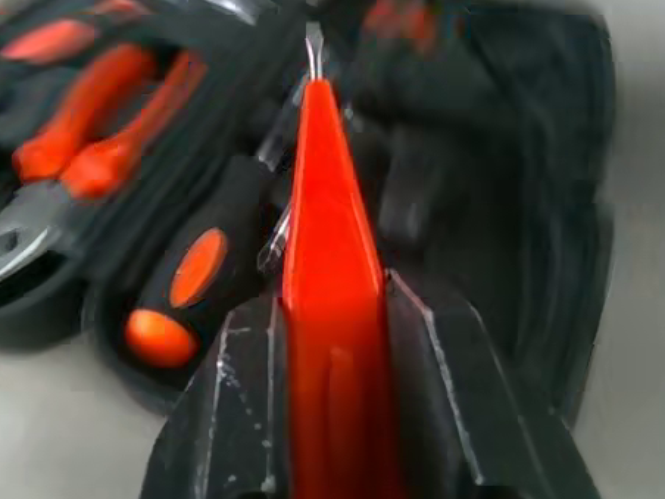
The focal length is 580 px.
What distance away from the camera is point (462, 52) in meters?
0.258

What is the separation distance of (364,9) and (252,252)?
0.160m

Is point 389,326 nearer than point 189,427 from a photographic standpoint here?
No

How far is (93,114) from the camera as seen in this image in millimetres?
228

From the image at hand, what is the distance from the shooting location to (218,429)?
6.0 centimetres

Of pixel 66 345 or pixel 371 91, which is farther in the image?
pixel 371 91

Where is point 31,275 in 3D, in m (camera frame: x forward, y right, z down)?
(0.180, -0.097, 0.008)

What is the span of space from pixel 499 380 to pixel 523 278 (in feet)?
0.427

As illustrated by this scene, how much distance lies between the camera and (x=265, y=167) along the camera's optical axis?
212mm

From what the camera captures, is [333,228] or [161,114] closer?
[333,228]

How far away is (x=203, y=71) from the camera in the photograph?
24.5 cm

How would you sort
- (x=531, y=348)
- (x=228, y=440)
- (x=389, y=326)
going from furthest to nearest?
(x=531, y=348), (x=389, y=326), (x=228, y=440)

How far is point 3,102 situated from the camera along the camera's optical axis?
233mm

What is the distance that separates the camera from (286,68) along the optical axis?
25.3cm

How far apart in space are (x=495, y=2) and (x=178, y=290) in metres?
0.210

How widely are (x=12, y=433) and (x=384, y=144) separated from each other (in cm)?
15.8

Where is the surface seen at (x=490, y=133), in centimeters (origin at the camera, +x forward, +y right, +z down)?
(23.5, 6.1, -4.5)

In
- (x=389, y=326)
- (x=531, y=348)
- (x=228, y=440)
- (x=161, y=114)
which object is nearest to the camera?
(x=228, y=440)

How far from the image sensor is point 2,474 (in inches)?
5.98

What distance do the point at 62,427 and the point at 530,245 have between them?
0.156m

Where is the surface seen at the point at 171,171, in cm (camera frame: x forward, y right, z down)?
(19.9, -5.6, -2.7)

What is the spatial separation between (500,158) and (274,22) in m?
0.119

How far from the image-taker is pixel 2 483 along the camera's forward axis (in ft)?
0.493
